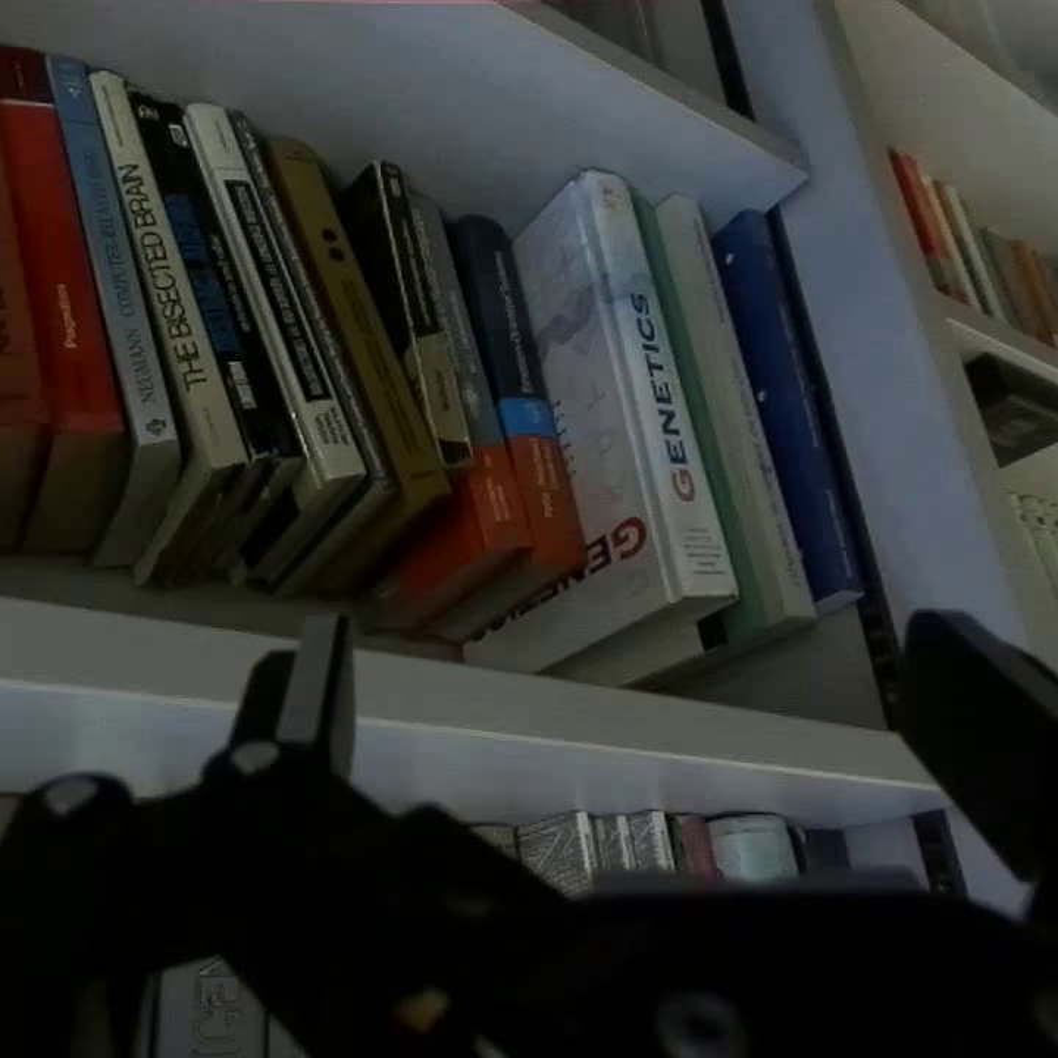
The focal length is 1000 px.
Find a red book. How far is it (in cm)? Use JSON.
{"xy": [84, 475], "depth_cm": 49.0}
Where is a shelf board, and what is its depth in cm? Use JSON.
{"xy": [1057, 193], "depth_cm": 117.7}
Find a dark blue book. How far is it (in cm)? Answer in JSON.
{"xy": [744, 240], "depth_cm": 67.9}
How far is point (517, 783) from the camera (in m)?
0.403
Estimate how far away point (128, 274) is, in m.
0.496
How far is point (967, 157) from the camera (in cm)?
112.0
